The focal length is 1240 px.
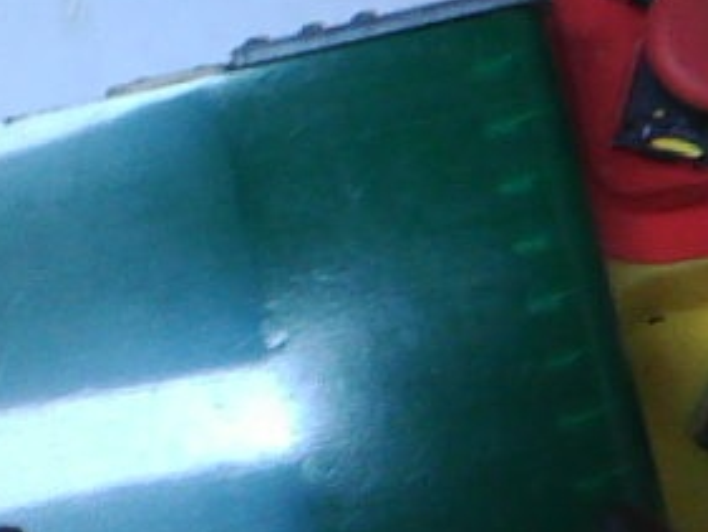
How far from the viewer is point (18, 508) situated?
0.975 feet

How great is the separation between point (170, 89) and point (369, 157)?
0.172 feet

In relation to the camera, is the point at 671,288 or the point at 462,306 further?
the point at 671,288

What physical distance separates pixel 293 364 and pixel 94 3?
0.15m

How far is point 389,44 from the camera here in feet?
1.00

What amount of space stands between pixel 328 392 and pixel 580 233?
7.1 centimetres

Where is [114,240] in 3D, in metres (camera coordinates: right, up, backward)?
(-0.059, 0.006, -0.303)

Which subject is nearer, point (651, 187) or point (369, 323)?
point (369, 323)

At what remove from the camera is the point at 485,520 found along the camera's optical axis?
0.960ft

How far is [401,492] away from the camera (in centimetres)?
29.4

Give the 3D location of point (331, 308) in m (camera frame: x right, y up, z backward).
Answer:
(-0.006, -0.010, -0.299)

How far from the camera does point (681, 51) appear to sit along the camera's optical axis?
0.967ft

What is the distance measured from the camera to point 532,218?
0.30m

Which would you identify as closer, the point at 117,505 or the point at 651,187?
the point at 117,505

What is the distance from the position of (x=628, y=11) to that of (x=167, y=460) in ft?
0.62

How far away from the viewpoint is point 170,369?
0.983 ft

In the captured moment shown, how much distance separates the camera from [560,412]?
0.29 meters

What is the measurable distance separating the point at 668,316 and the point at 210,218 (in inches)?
5.57

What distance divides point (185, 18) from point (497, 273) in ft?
0.47

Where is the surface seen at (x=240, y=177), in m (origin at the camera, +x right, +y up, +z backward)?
(-0.028, 0.022, -0.303)

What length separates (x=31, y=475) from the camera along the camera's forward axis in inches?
11.73
